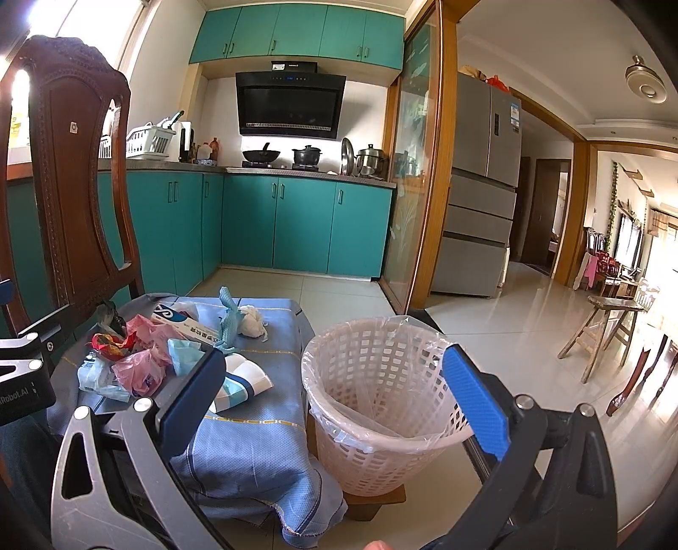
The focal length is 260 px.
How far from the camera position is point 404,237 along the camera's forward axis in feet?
5.170

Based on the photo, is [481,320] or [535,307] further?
[535,307]

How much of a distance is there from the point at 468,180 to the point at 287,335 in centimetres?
177.8

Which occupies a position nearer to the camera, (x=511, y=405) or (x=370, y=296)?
(x=511, y=405)

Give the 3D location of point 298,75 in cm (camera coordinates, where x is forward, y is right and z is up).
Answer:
(155.4, -29.2, 154.1)

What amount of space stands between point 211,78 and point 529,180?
4.770m

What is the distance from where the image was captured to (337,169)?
213.7cm

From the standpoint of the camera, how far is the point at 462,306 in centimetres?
178.6

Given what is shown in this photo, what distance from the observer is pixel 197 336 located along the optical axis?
34.9 centimetres

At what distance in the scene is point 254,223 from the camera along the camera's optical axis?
1804 mm

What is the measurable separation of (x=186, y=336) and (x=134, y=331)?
82 mm

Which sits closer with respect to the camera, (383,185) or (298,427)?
(298,427)

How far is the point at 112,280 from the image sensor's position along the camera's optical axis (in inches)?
15.27

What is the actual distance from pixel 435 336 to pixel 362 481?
277 mm

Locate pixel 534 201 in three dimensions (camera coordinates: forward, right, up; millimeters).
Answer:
(3364, 3368, 1262)

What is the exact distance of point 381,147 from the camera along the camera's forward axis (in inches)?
84.25

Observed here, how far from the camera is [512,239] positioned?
362.6 centimetres

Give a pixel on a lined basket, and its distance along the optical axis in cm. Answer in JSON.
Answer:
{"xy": [381, 402], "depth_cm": 47.0}
